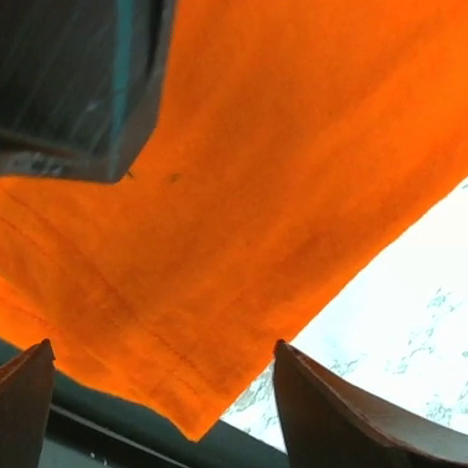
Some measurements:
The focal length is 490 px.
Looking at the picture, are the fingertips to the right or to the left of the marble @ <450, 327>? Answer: Left
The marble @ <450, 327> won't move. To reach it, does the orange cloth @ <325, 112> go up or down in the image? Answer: Down
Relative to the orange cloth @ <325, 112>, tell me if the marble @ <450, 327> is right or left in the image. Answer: Right
